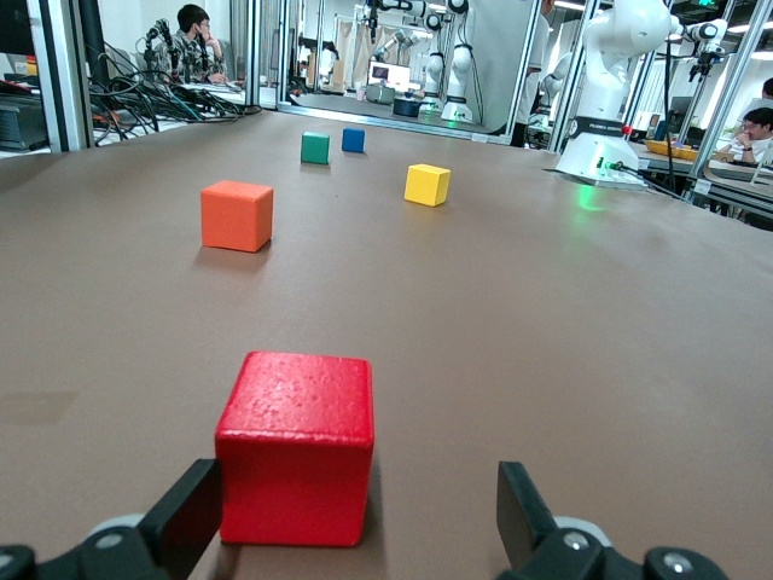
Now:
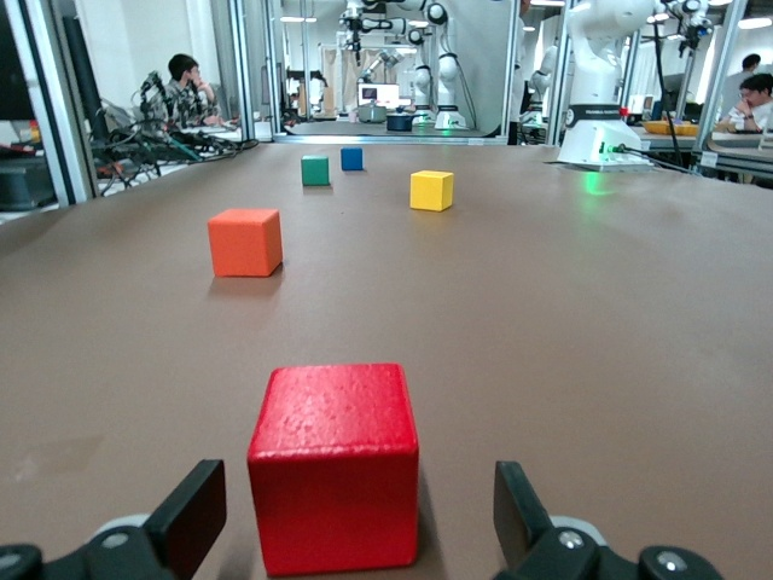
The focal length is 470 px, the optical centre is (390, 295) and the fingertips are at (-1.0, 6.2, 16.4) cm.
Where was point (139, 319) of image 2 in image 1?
[122, 280]
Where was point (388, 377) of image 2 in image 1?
[355, 372]
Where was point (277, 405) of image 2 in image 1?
[248, 387]
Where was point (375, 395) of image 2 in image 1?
[340, 388]
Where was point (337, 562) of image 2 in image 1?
[287, 537]
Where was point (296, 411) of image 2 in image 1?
[265, 395]
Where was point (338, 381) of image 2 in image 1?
[309, 370]
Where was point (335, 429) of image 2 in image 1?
[299, 417]
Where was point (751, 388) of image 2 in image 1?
[693, 418]
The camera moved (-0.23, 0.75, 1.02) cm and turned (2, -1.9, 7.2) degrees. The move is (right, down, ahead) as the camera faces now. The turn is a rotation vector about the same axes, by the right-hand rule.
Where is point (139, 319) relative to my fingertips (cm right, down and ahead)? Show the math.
Same point in image 1: (122, 280)
Lens distortion: small
Corrected for the turn = (122, 280) rotated by (-2, 1.9, -7.2) degrees = (143, 329)
Disparity in y = 329 - 319 = 10 px
Pixels from centre = 329 - 295 = 34 px
Depth = (focal length * move down - pixels from centre * move ahead) / disparity = (470 * 0.75 - 34 * 1.02) / 10 = (352.5 - 34.68) / 10 = 317.82 / 10 = 31.8 cm
Right of the camera ~ -17.2 cm
Down from the camera ~ 1.7 cm
From the fingertips = (right, down, depth) - fingertips = (-17.2, 1.7, 31.8) - (-1.0, 6.2, 16.4) = (-16.2, -4.5, 15.4) cm
Is that point where the fingertips would close? no
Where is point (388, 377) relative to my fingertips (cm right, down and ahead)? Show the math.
Same point in image 1: (355, 372)
Lens distortion: small
Corrected for the turn = (355, 372) rotated by (-2, 1.9, -7.2) degrees = (381, 392)
Disparity in y = 392 - 377 = 15 px
Pixels from centre = 392 - 295 = 97 px
Depth = (focal length * move down - pixels from centre * move ahead) / disparity = (470 * 0.75 - 97 * 1.02) / 15 = (352.5 - 98.94) / 15 = 253.56 / 15 = 16.9 cm
Right of the camera = (x - centre x) * depth / focal length = (388 - 390) * 16.9 / 470 = -0.1 cm
Down from the camera = (y - centre y) * depth / focal length = (377 - 295) * 16.9 / 470 = 2.9 cm
From the fingertips = (right, down, depth) - fingertips = (-0.1, 2.9, 16.9) - (-1.0, 6.2, 16.4) = (0.9, -3.3, 0.5) cm
Is that point where the fingertips would close? no
